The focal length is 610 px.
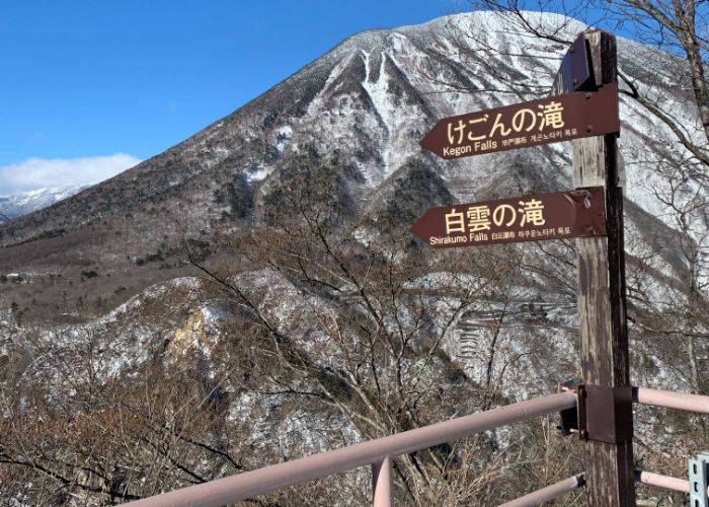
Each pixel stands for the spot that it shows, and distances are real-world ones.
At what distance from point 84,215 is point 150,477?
54546 millimetres

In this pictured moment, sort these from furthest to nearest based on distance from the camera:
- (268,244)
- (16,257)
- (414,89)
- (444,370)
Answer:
(414,89) > (16,257) > (444,370) > (268,244)

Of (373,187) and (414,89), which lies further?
(414,89)

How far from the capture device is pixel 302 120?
6988 cm

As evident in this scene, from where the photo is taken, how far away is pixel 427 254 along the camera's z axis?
16.2m

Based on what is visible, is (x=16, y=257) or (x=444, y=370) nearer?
(x=444, y=370)

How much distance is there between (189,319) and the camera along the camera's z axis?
71.3 ft

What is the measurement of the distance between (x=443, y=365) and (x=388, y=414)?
486 inches

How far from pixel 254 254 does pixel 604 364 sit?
347 inches

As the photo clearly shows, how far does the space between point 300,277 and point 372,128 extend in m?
59.0

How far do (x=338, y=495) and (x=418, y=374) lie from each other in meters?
2.74

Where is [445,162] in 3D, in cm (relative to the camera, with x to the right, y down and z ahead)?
(916, -916, 6138)

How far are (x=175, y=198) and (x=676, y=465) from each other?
51648 millimetres

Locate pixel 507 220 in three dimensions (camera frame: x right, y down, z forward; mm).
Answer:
(643, -138, 2543)

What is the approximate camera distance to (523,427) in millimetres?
17984

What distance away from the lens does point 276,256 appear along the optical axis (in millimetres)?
10461

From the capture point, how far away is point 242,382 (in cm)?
1512

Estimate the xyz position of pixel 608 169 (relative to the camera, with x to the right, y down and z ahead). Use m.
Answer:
(1.02, -0.34, 2.44)

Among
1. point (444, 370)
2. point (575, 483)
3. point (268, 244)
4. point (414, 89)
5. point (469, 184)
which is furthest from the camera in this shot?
point (414, 89)

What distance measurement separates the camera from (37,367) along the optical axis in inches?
531

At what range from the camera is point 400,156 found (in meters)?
63.0

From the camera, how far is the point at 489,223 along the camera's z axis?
2.59 metres

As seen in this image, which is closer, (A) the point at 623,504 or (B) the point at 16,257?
(A) the point at 623,504
